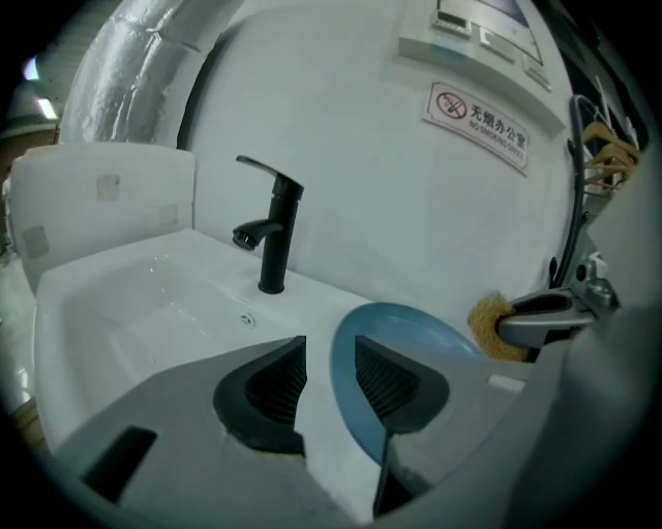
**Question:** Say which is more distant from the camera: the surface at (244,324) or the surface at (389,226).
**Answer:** Probably the surface at (389,226).

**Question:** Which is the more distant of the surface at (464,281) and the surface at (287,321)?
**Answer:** It's the surface at (464,281).

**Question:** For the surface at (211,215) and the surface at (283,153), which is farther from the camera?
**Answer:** I think the surface at (211,215).

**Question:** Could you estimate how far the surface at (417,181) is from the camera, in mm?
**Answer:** The depth is 246 mm.

